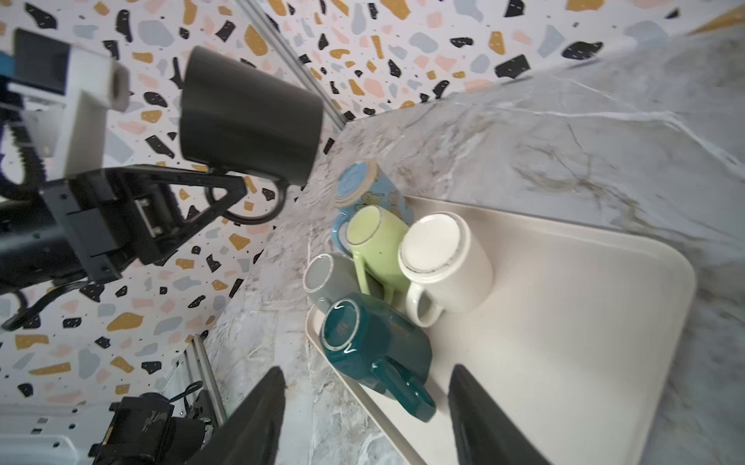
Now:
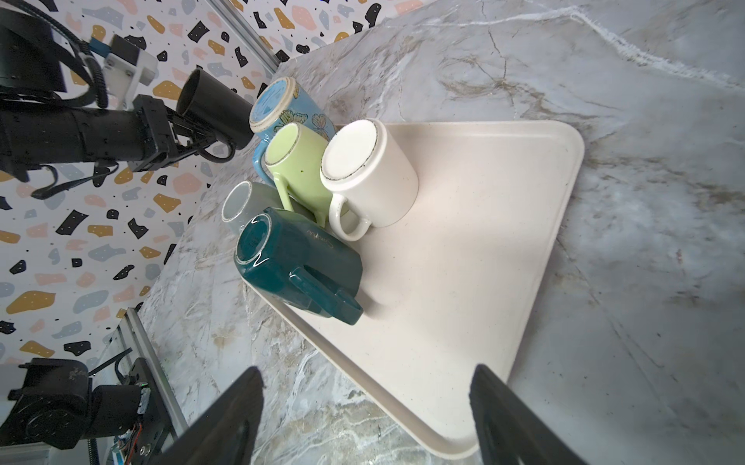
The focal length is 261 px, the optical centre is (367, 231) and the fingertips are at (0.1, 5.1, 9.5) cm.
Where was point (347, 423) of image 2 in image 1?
out of view
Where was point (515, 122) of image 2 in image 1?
[609, 232]
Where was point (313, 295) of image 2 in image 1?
[390, 388]
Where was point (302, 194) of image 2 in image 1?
[376, 271]
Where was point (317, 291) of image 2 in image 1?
[395, 383]
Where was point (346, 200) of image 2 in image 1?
[424, 291]
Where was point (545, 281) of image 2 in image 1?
[654, 427]
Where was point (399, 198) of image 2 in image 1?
[475, 290]
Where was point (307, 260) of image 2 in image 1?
[387, 351]
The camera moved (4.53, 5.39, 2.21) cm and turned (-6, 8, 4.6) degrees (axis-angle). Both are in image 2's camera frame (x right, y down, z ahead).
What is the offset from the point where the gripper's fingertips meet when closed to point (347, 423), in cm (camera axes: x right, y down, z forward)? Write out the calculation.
Same point in image 1: out of view, so can't triangulate
Depth ~ 23.4 cm
Right of the camera ~ -1.7 cm
Down from the camera ~ 16.1 cm
From the fingertips = (right, down, depth) - fingertips = (-1.7, 16.1, 23.4) - (0.1, 5.1, 9.5) = (-1.8, 11.0, 13.9) cm
Between the fingers? no
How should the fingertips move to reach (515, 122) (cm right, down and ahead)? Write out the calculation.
Same point in image 1: (609, 232)
Lens distortion: small, but non-square pixels can throw off triangulation
Depth ~ 24.9 cm
Right of the camera ~ 14.2 cm
Down from the camera ~ -9.7 cm
From the fingertips = (right, down, depth) - fingertips = (14.2, -9.7, 24.9) - (0.1, 5.1, 9.5) = (14.1, -14.8, 15.4) cm
Between the fingers? no
